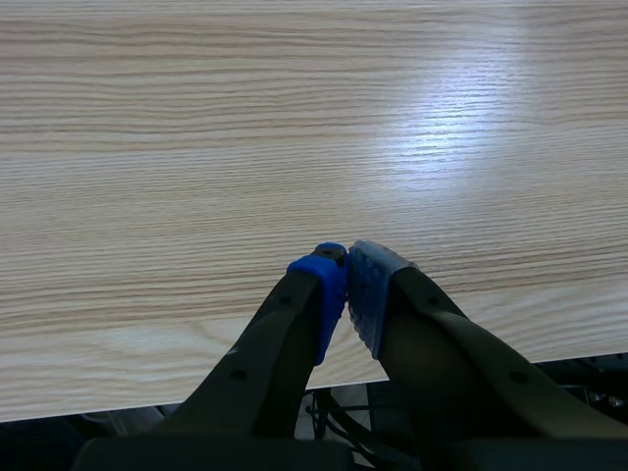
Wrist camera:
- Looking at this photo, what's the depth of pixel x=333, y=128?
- ~7.9 inches
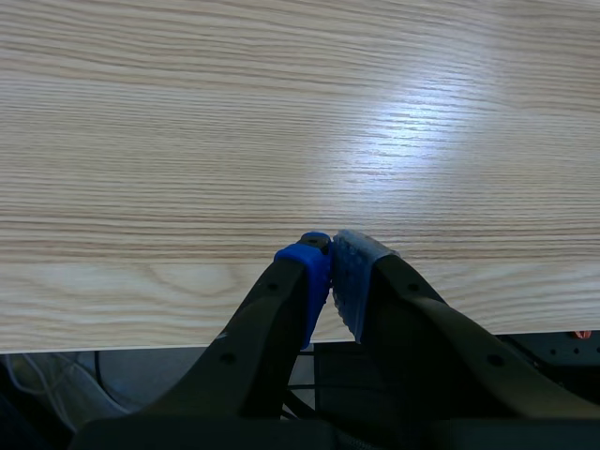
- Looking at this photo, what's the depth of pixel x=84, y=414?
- ~29.3 inches
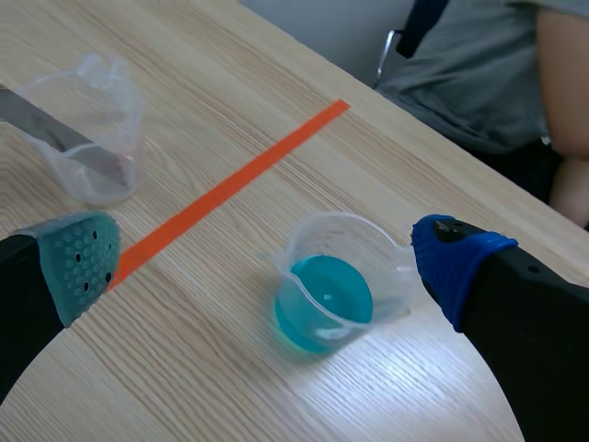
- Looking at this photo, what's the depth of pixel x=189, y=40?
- ~19.6 inches
